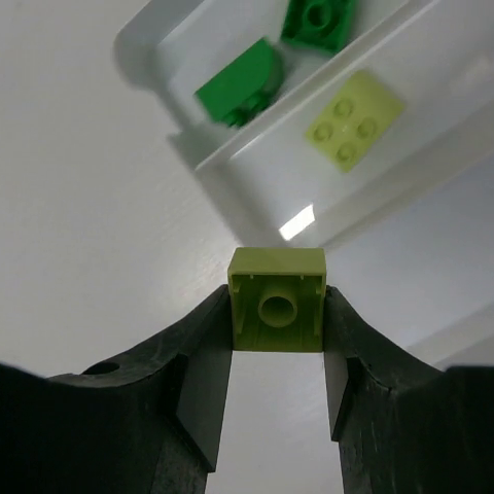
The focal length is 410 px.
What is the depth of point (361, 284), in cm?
25.2
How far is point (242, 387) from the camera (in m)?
0.291
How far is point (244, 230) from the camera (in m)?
0.237
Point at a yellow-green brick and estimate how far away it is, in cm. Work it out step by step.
Position in the image: (363, 108)
Edges: (324, 153), (384, 85)
Size in pixels = √((384 − 324)² + (153 − 85)²) = 91 px
Real size ≈ 5.0 cm
Depth = focal length × real size ÷ size in pixels = 410 × 5.0 ÷ 91 = 22.5 cm
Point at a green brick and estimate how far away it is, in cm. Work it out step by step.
Position in the image: (277, 285)
Edges: (277, 248), (277, 351)
Size in pixels = 351 − 248 = 103 px
Real size ≈ 3.6 cm
Depth = focal length × real size ÷ size in pixels = 410 × 3.6 ÷ 103 = 14.3 cm
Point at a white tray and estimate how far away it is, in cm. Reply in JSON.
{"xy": [478, 69], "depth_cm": 21.1}
